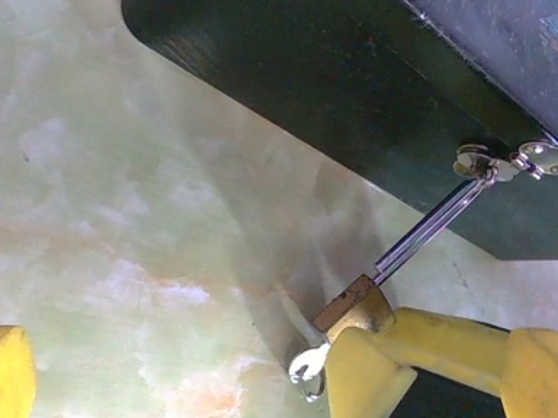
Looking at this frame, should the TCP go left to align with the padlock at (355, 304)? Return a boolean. False
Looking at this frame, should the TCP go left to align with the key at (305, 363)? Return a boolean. False
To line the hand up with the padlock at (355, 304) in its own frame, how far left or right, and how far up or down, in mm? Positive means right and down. (30, 70)
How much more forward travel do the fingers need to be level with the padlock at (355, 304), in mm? 74
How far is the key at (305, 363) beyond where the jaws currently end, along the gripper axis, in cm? 6.9
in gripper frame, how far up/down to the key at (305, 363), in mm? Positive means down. 94
